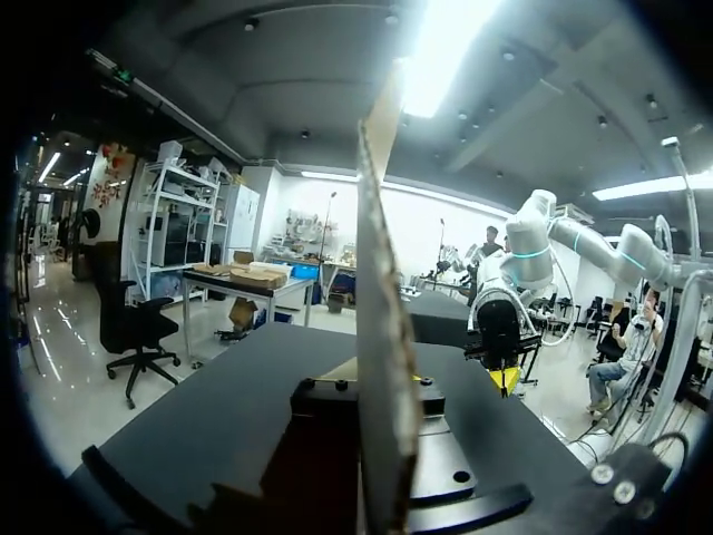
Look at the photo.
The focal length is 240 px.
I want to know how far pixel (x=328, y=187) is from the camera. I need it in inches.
186.9 in, roughly.
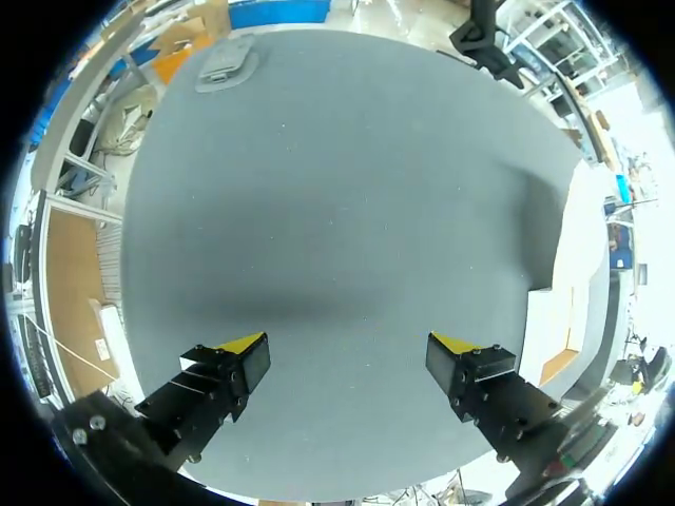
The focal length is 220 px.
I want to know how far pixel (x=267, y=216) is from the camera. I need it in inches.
7.1 in, roughly.
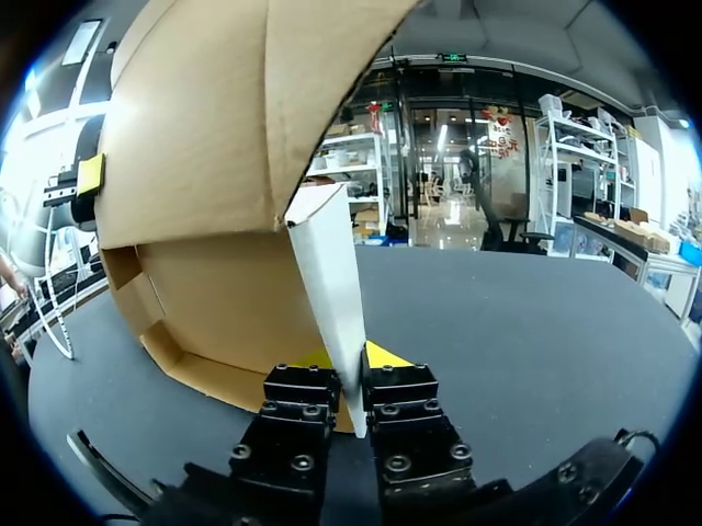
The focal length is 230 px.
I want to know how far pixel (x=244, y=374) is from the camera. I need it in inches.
5.8 in, roughly.
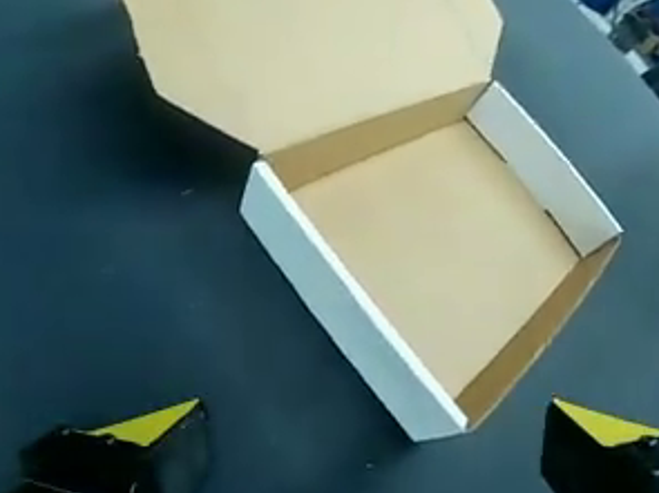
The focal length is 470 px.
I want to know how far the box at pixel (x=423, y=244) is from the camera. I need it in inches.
10.3 in, roughly.
